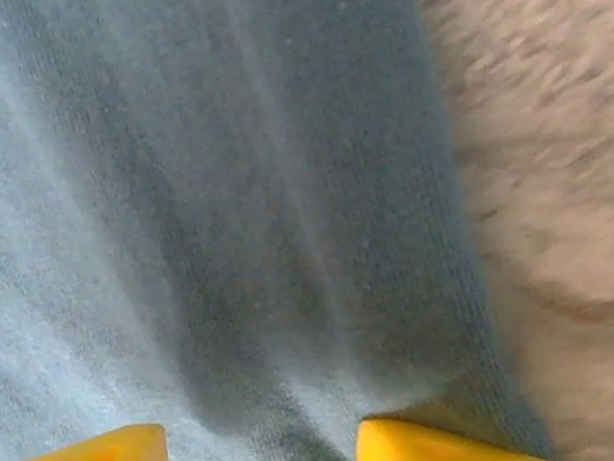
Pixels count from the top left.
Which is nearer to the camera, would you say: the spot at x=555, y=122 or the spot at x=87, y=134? The spot at x=555, y=122
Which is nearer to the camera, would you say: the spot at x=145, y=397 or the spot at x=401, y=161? The spot at x=401, y=161
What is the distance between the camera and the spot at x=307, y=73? Around 6.9 cm
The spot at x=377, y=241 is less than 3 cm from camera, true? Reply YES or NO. NO
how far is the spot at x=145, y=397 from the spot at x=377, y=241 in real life Around 5.6 cm
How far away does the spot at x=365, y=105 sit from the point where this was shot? Around 6.9 cm
